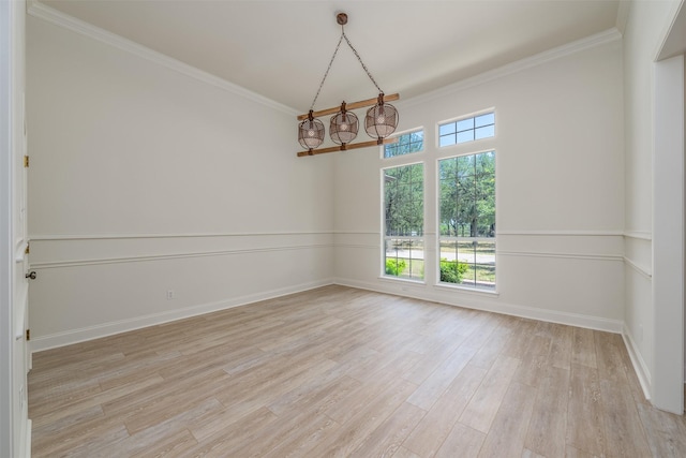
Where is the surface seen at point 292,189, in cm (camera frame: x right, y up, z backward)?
(-93, 72, -524)

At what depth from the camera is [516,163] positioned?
12.5 feet

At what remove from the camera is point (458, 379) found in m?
2.30

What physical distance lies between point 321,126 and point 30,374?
11.2 ft

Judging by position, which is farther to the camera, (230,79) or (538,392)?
(230,79)

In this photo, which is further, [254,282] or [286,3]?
[254,282]

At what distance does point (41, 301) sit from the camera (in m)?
2.82

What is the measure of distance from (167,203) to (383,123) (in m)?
2.85

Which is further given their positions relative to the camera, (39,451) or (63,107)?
(63,107)

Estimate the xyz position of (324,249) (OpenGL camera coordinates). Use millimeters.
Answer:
(-381, -413, -5848)

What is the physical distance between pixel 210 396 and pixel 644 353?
3.33 metres

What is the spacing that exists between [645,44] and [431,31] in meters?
1.81

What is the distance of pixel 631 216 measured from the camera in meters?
2.77

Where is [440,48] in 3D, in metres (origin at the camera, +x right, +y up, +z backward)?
(1.16, 2.16, -3.46)

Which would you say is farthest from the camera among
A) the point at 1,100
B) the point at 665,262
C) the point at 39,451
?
the point at 665,262

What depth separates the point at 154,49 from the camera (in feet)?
11.5

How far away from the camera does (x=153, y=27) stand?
309 centimetres

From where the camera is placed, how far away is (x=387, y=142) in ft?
10.6

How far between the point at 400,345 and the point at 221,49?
3.97m

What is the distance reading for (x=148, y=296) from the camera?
3514mm

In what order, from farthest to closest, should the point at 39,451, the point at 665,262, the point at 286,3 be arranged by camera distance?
the point at 286,3 > the point at 665,262 > the point at 39,451

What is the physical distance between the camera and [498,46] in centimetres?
343

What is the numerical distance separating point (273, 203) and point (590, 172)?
436 centimetres
